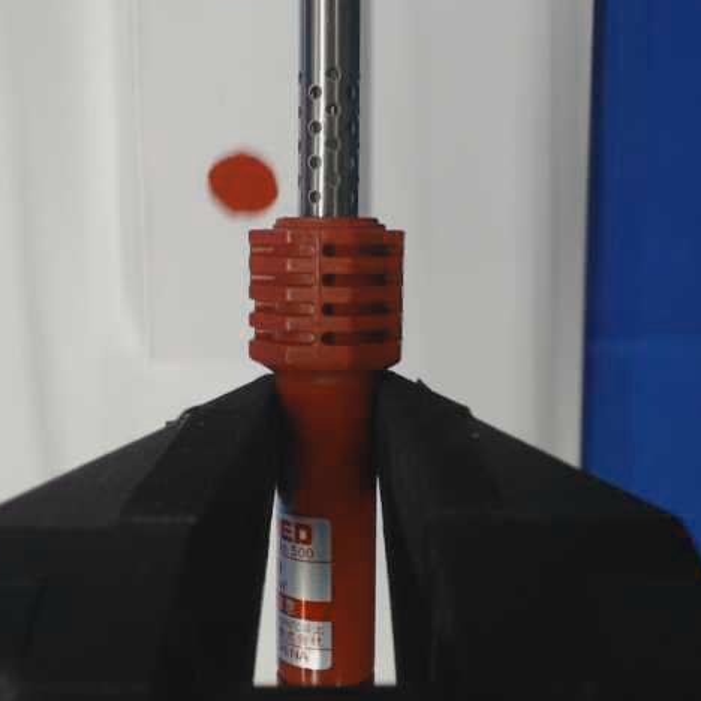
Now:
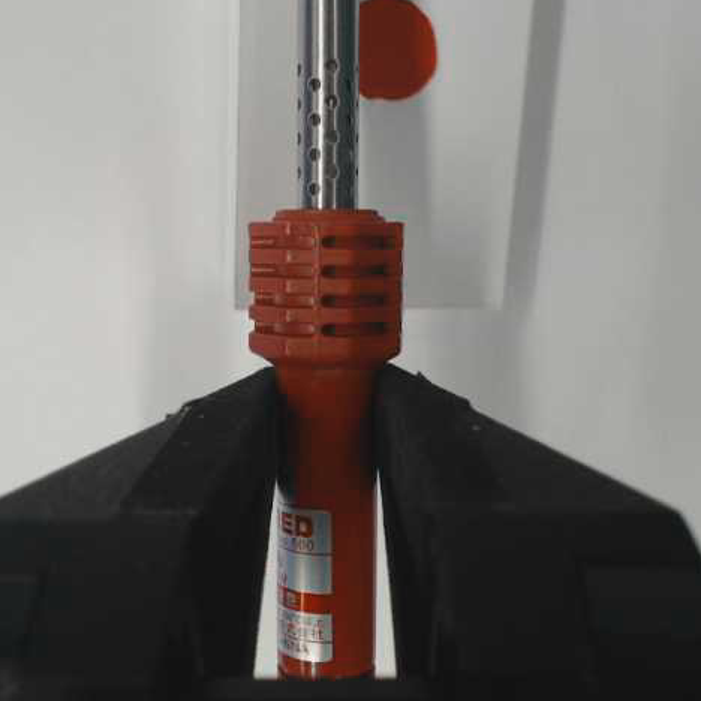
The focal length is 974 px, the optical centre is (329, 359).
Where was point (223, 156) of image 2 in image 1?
[143, 259]
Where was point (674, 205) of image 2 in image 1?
[471, 280]
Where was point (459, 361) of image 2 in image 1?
hidden
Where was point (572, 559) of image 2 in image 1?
on the gripper
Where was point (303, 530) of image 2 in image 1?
moved
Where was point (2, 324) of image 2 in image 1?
out of view
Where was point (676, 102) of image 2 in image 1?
[463, 208]
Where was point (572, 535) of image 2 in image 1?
on the gripper
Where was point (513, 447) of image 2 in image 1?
on the gripper
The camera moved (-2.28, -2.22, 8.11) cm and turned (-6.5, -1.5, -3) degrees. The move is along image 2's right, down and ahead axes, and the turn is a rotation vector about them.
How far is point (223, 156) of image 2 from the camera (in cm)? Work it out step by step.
Same point in image 1: (143, 259)
Lens distortion: small
Without the rotation = (143, 259) rotated by (6.5, 1.5, 3) degrees = (175, 137)
Parallax in x = 175 - 223 = -48 px
Pixels from centre = 175 - 329 = -154 px
Depth = (focal length · move right - pixels from centre · move ahead) / parallax = (974 · (-2.28) - (-154) · 8.11) / (-48) = (-2220.72 - (-1248.94)) / (-48) = -971.78 / (-48) = 20.2 cm
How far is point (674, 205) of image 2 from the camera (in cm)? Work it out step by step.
Same point in image 1: (471, 280)
Lens distortion: small
Without the rotation = (471, 280) rotated by (6.5, 1.5, 3) degrees = (507, 175)
Parallax in x = 507 - 674 = -167 px
Pixels from centre = 507 - 329 = 178 px
Depth = (focal length · move right - pixels from centre · move ahead) / parallax = (974 · (-2.28) - 178 · 8.11) / (-167) = (-2220.72 - 1443.58) / (-167) = -3664.3 / (-167) = 21.9 cm
